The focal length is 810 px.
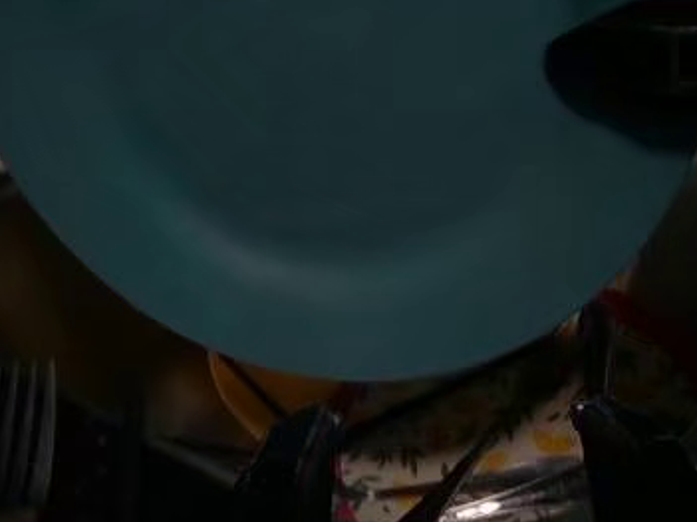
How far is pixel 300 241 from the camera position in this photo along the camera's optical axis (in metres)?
0.251

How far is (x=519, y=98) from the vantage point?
213 mm

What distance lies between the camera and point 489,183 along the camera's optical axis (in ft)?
0.757

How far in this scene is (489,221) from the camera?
23.6 cm

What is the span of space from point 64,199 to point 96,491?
9.0cm

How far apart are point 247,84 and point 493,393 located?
0.245 metres

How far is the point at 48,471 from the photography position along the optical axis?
20.0 cm

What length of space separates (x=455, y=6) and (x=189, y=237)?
0.347 ft

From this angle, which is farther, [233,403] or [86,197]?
[233,403]

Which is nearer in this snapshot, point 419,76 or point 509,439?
point 419,76

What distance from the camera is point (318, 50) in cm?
22.3

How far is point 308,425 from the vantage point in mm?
101

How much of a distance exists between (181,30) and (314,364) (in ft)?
0.340

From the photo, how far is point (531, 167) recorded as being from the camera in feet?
0.727

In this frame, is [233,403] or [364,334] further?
[233,403]

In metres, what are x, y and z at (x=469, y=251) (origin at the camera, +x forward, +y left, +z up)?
(0.239, -0.036, 0.003)

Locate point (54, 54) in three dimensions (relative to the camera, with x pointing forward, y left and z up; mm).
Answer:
(232, 83, 58)

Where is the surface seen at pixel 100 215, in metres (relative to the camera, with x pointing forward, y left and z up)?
(0.244, 0.074, 0.013)

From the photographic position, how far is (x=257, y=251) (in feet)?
0.833

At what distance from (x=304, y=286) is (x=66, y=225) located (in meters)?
0.072
